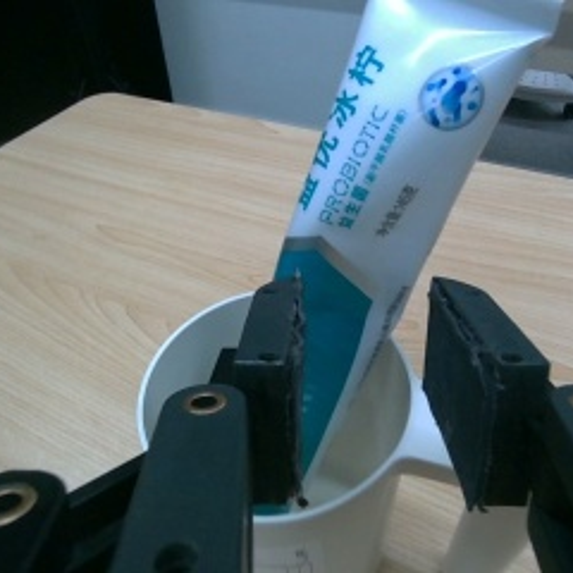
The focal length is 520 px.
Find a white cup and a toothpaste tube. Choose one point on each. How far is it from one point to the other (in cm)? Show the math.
White cup: at (323, 538), depth ≈ 12.8 cm
Toothpaste tube: at (440, 56), depth ≈ 11.3 cm
Difference in the image plane ≈ 11.5 cm
Depth difference = 12.8 − 11.3 = 1.5 cm
Distance = √(difference in the image plane² + depth difference²) = √(11.5² + 1.5²) = 11.6 cm
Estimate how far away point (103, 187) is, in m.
0.397
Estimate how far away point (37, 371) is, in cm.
27.2
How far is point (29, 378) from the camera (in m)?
0.269
